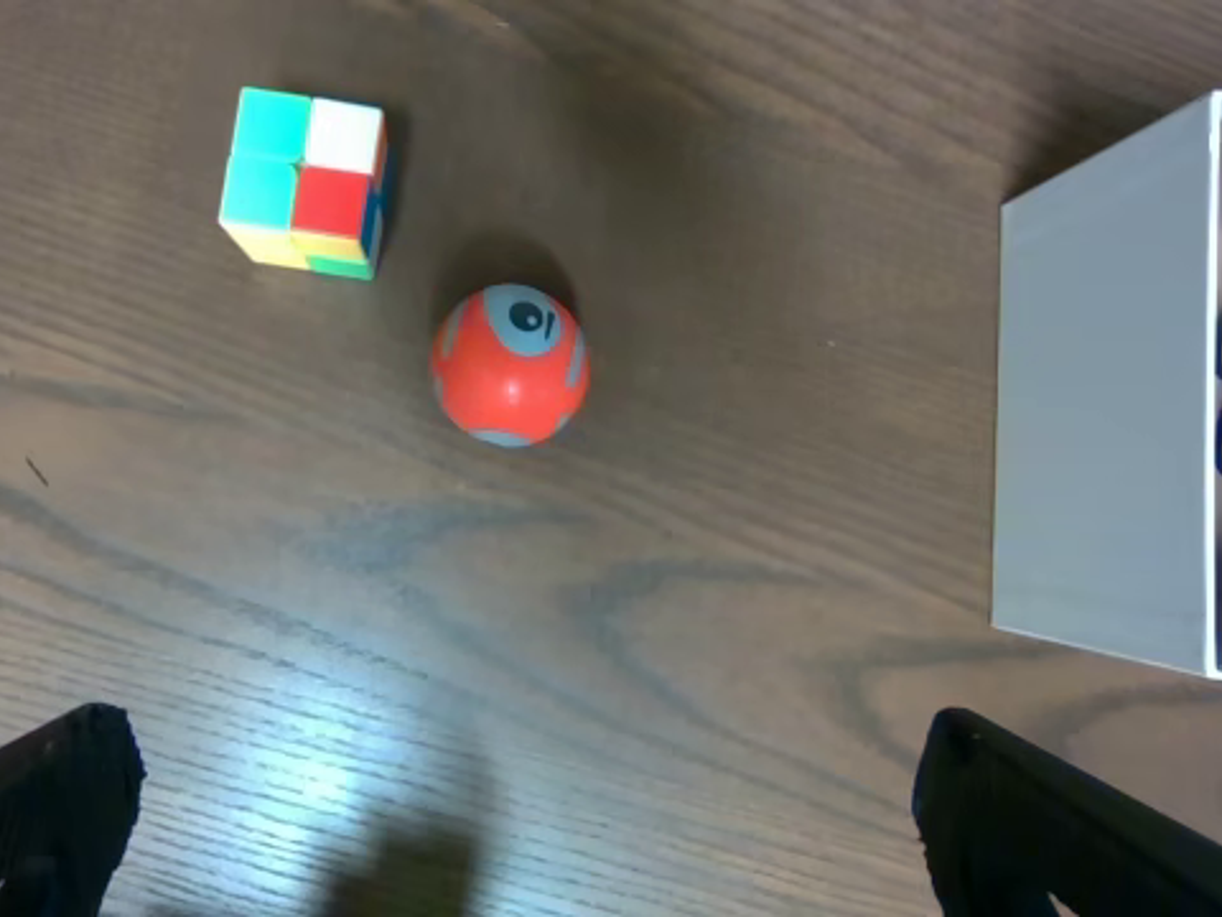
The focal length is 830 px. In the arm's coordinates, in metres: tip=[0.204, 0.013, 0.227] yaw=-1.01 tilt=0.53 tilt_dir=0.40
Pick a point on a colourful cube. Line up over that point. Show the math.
Colourful cube: at (309, 169)
Where the gripper would land: (454, 585)
Error right in the image ≈ -0.053 m
Error up in the image ≈ 0.148 m
Image right, in the arm's axes = (cos(yaw), sin(yaw)) = (cos(-1.01), sin(-1.01)) = (0.532, -0.847)
Image up, in the arm's axes = (-sin(yaw), cos(yaw)) = (0.847, 0.532)
Move = error right · image right + error up · image up = -0.053 · (0.532, -0.847) + 0.148 · (0.847, 0.532) = (0.097, 0.124) m
Goal = tip + move = (0.204, 0.013) + (0.097, 0.124) = (0.301, 0.137) m
Distance to move = √(0.097² + 0.124²) = 0.157 m
Lined up to begin with (within 0.02 m)? 0.157 ≥ 0.02, so no
